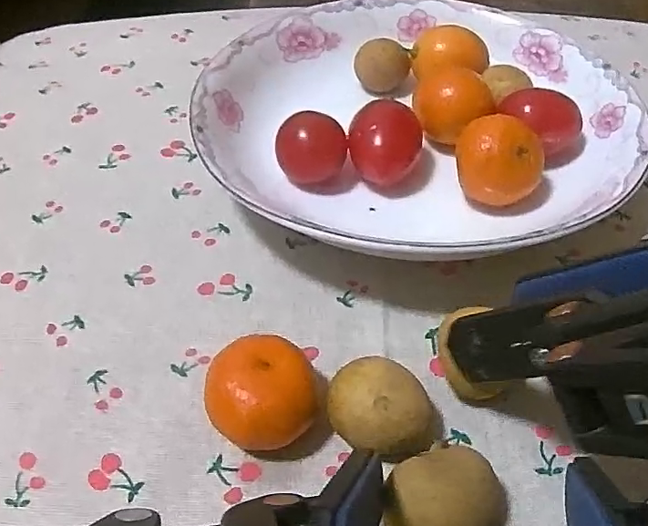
Tell me the distance from the camera to the tan fruit at x=442, y=503.
Answer: About 0.154 m.
From the camera, how far is the cherry-print tablecloth at x=28, y=296?
Answer: 0.232 m or so.
In three-dimensional space, how far apart are the surface at x=404, y=133 and the tan fruit at x=442, y=503?
Answer: Roughly 0.141 m.
is the orange at x=260, y=391 closer than 0.091 m to the camera
Answer: No.
Estimate the extra distance from the camera to the surface at x=552, y=62 compared with the surface at x=404, y=133.
Answer: Around 0.049 m deeper.
